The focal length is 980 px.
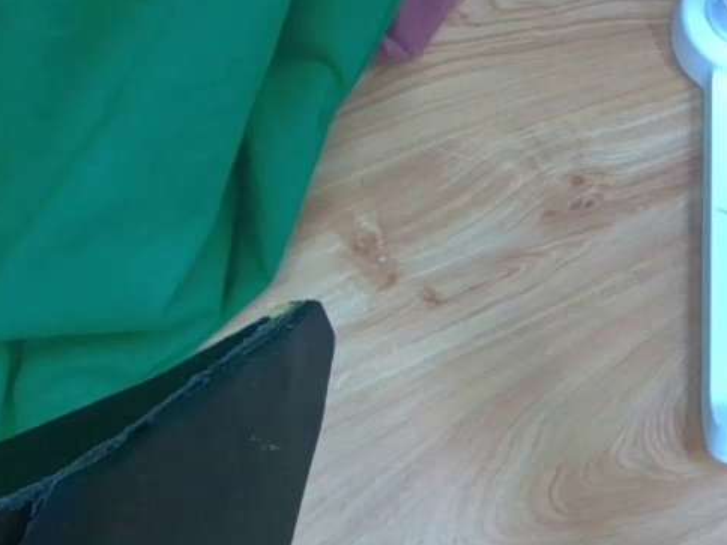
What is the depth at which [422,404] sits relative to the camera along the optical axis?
39.8cm

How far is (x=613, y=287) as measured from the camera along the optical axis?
394 mm

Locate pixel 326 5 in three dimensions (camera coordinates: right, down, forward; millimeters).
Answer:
(-12, -92, 342)

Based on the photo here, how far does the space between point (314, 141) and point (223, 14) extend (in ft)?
0.25

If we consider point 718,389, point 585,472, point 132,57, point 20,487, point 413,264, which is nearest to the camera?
point 20,487

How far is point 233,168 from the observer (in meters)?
0.36

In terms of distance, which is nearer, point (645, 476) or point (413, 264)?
point (645, 476)

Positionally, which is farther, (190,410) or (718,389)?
(718,389)

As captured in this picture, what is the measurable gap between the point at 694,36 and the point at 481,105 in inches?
3.81

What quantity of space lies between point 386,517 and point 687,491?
11.7 centimetres

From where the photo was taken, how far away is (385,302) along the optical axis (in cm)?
41.0

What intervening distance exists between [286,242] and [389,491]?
0.10 m

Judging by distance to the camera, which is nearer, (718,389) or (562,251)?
(718,389)

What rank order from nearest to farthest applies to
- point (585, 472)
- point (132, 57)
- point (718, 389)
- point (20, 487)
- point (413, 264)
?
1. point (20, 487)
2. point (132, 57)
3. point (718, 389)
4. point (585, 472)
5. point (413, 264)

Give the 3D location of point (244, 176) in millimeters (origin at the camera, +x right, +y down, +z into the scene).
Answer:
(-42, -36, 379)

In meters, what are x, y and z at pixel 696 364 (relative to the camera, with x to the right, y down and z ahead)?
(0.134, 0.038, 0.381)

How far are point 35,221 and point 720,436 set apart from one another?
25.2 cm

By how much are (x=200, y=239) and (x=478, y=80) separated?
0.14 metres

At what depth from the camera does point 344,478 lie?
397mm

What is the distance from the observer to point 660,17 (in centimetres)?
41.7

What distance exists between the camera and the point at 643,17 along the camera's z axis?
419 millimetres

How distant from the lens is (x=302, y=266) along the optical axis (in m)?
0.42

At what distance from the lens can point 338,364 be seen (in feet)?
1.34
